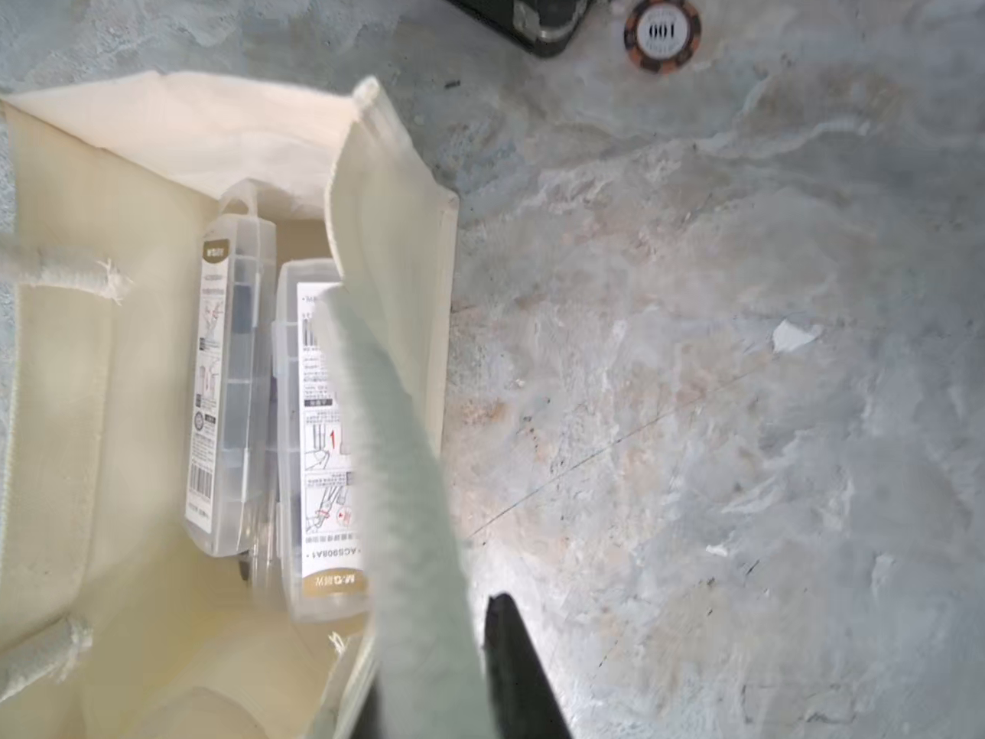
What sign is the poker chip at pixel column 663, row 25's horizontal offset from centre if rightward counts as positive, negative or positive?
positive
Which side border of the image, left or right, has less space between it and the poker chip at pixel column 663, row 25?
right
